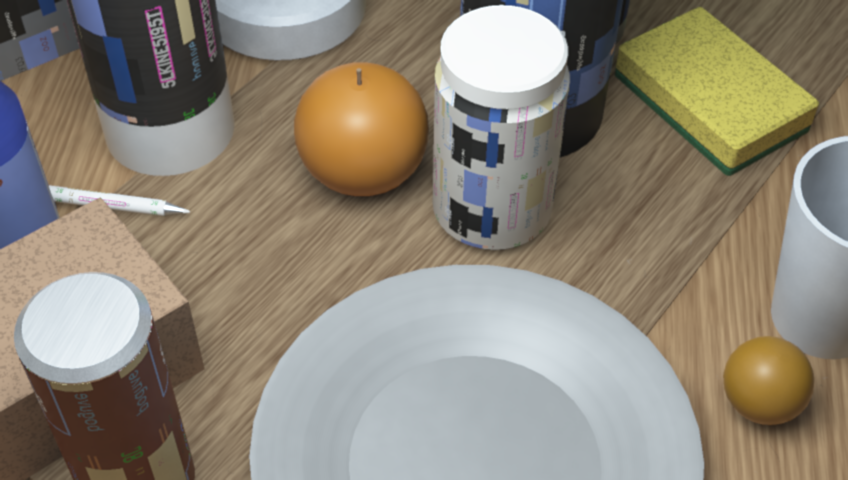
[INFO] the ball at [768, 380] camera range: 58.0 centimetres
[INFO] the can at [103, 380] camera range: 47.0 centimetres
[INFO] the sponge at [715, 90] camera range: 71.9 centimetres
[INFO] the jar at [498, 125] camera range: 59.4 centimetres
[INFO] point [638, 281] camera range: 66.3 centimetres
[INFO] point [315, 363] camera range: 60.8 centimetres
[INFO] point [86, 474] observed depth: 52.6 centimetres
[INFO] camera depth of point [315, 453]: 58.4 centimetres
